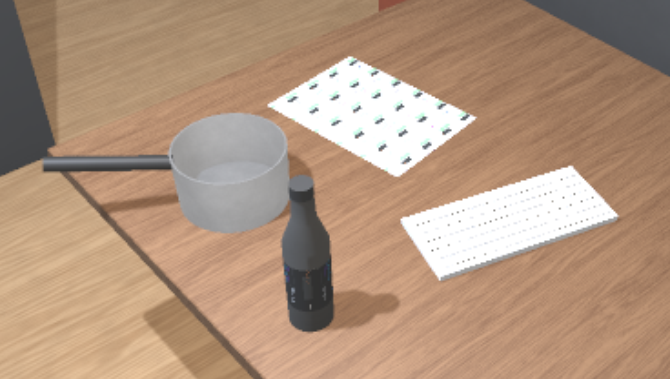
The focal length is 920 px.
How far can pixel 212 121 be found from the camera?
1439mm

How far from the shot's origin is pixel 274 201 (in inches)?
54.10

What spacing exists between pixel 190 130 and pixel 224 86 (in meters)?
0.26

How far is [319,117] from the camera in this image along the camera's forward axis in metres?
1.58

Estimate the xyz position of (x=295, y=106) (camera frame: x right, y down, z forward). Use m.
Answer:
(-0.067, -0.144, 1.611)

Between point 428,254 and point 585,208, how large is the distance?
0.26 metres

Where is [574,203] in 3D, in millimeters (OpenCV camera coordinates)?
(364, 21, 1367)

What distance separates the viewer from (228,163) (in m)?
1.49

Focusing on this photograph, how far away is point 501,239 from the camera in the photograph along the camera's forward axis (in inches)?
51.75

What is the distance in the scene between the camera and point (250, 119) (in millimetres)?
1439

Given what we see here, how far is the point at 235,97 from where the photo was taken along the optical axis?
5.374 feet

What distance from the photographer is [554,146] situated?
150.0 cm

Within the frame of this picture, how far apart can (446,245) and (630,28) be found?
2.161 ft
